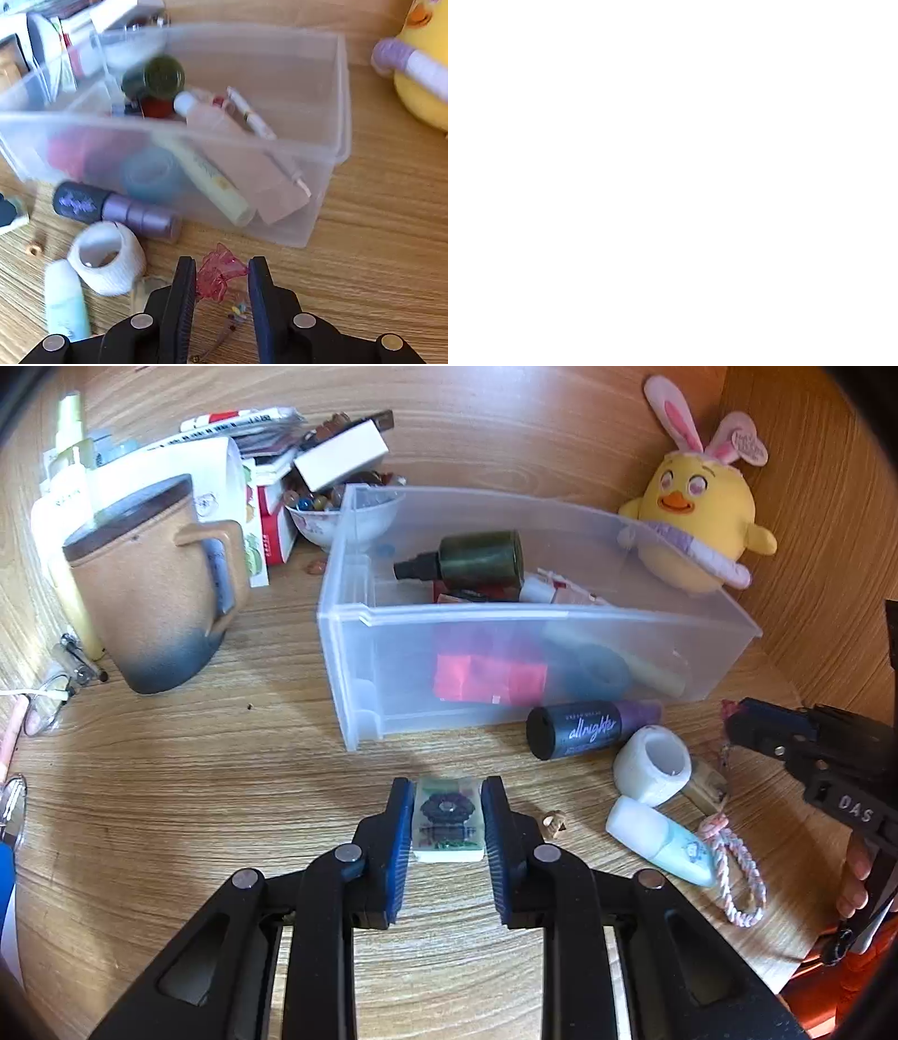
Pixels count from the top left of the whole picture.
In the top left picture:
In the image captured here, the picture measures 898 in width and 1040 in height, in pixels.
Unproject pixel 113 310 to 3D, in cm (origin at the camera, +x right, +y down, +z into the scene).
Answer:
(-6.0, 7.0, 13.9)

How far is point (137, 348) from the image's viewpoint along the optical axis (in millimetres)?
63

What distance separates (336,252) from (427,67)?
15.0cm

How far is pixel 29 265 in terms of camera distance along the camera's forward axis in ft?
0.529

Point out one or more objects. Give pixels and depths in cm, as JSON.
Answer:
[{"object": "pink charm", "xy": [219, 270], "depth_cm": 14.0}]

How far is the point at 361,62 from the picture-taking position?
12.73 inches

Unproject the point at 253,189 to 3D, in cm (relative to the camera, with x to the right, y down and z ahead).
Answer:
(1.4, 0.4, 13.4)

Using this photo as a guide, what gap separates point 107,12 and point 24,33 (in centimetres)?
10.9

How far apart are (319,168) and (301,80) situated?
16.3 cm

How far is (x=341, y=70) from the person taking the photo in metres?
0.156

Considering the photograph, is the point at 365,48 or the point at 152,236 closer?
the point at 152,236

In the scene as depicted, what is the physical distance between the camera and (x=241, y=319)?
13.2cm

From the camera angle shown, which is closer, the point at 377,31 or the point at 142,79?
the point at 142,79

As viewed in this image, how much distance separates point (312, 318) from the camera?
7.3 centimetres

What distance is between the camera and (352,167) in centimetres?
20.0

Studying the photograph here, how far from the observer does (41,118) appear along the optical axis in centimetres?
14.5

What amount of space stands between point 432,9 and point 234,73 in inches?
7.66

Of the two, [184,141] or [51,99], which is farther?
[51,99]
